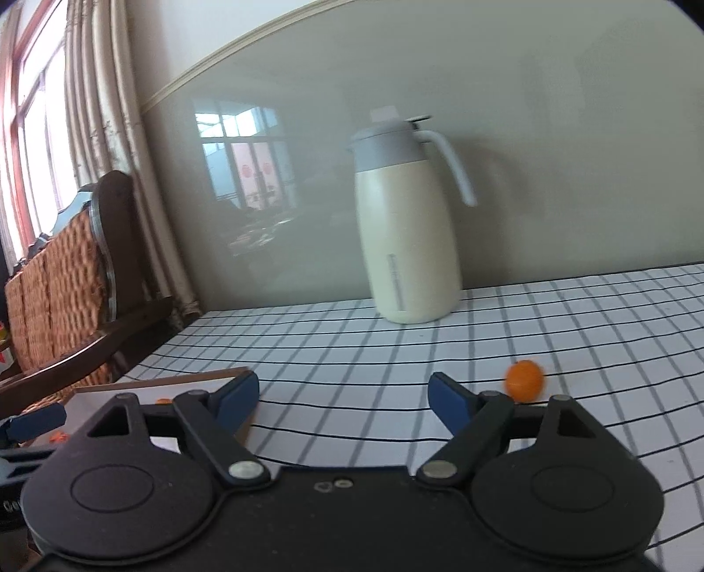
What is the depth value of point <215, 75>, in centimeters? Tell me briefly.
The range from the camera to point <215, 75> is 53 cm.

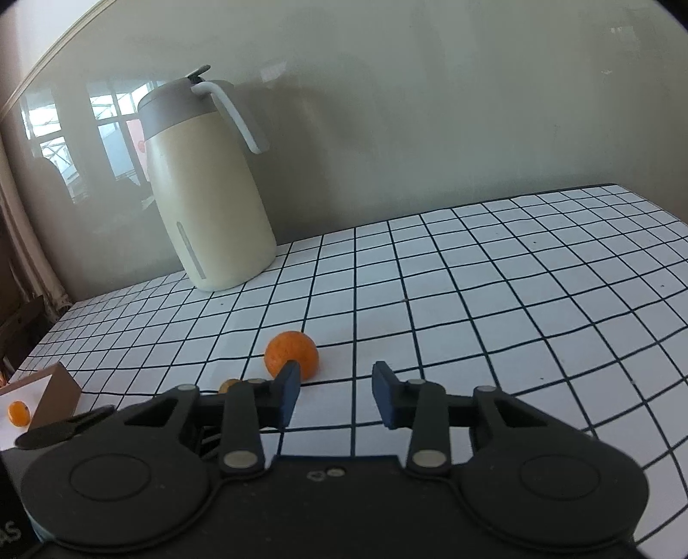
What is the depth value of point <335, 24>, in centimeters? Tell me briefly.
The range from the camera to point <335, 24> is 33 cm.

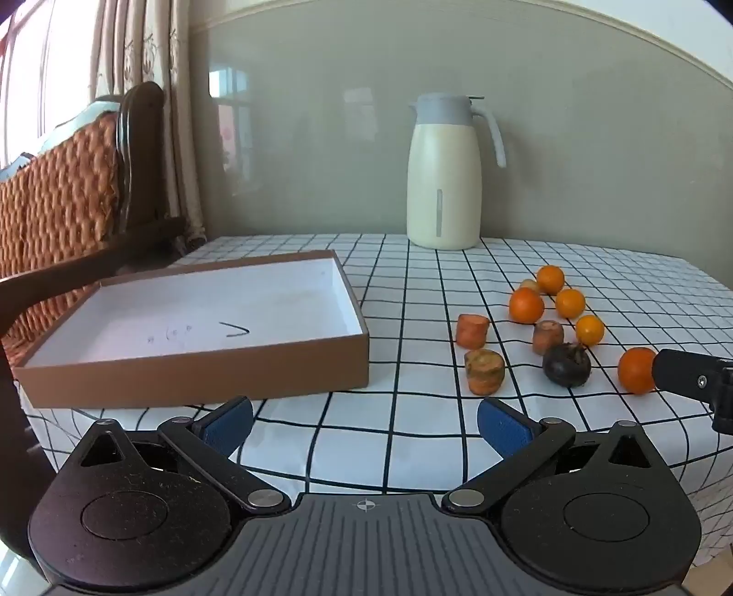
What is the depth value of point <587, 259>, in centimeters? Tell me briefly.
The range from the camera to point <587, 259> is 54 cm.

